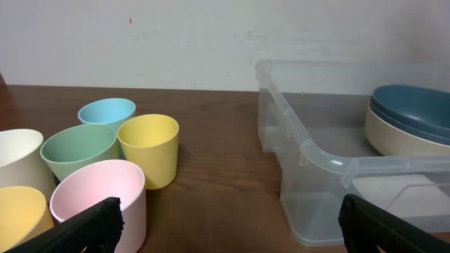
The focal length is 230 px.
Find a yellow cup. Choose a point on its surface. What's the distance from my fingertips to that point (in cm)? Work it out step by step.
Where the fingertips would meet: at (224, 207), depth ~ 9.5 cm
Yellow cup: at (148, 133), depth ~ 33.2 cm
Ahead = object depth - fingertip depth = 33.2 - 9.5 = 23.7 cm
Right of the fingertips ~ -11.3 cm
Down from the fingertips ~ -2.4 cm
Distance = sqrt(ahead**2 + right**2 + down**2) = sqrt(23.7**2 + (-11.3)**2 + (-2.4)**2) = 26.4 cm
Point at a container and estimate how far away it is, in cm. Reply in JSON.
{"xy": [316, 92], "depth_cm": 41.2}
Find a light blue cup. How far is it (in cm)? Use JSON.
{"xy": [108, 112], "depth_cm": 35.8}
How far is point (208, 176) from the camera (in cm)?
34.2
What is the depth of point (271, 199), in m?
0.309
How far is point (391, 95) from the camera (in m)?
0.415
